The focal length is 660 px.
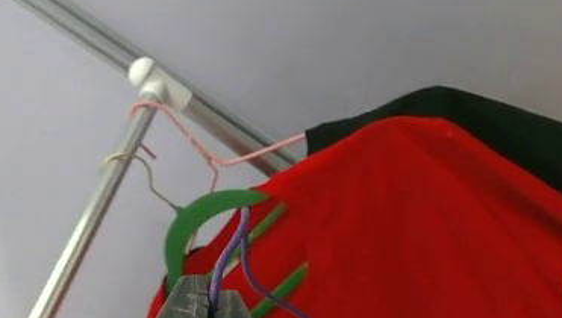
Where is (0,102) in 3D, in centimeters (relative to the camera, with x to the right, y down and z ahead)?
(-33.8, -6.9, 76.5)

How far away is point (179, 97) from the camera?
64.8cm

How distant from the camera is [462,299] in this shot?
66.0 cm

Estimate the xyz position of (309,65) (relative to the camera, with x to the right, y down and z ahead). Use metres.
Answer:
(0.034, -0.117, 0.858)

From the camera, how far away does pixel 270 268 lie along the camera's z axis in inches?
24.87

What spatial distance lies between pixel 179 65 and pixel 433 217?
0.45 metres

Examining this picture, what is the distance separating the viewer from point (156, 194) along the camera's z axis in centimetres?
80.3

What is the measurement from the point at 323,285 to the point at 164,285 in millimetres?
157

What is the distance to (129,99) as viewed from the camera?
34.67 inches

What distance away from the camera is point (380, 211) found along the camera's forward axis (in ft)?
2.00

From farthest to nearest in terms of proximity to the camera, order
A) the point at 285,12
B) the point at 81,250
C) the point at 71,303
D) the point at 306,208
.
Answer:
the point at 285,12
the point at 71,303
the point at 306,208
the point at 81,250

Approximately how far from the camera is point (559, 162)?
603mm

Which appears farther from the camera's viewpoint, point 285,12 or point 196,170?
point 196,170

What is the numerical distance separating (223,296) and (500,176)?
507 mm

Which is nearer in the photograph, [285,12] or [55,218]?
[55,218]

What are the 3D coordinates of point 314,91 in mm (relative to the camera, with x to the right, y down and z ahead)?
(41, -87, 886)

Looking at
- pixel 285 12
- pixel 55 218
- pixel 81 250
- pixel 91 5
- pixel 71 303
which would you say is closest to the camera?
pixel 81 250

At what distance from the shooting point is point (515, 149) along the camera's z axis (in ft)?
1.97

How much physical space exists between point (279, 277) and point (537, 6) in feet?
1.30

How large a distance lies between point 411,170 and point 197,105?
400mm

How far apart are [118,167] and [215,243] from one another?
120 mm

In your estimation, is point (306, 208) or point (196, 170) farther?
point (196, 170)

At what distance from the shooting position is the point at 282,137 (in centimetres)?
95.9
